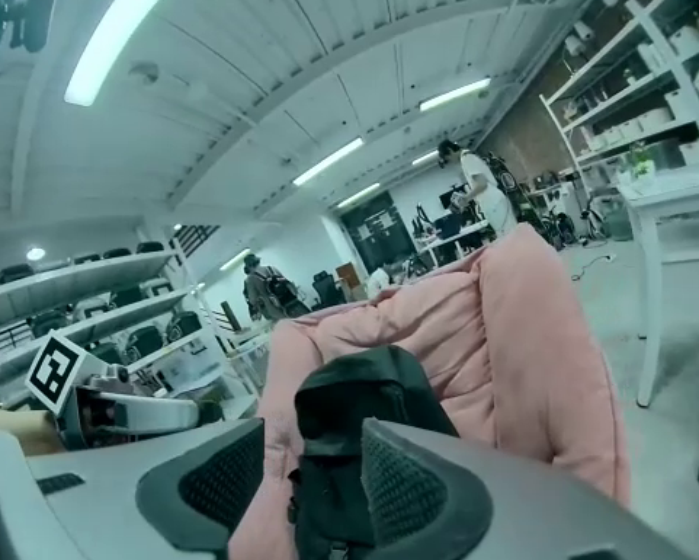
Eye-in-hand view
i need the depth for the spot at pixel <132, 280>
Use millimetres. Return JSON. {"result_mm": 1646}
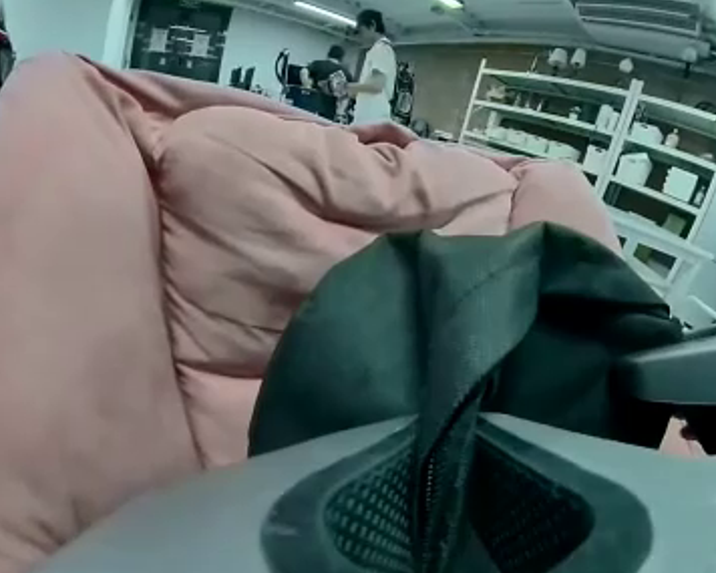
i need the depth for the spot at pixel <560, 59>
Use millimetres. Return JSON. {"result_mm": 2348}
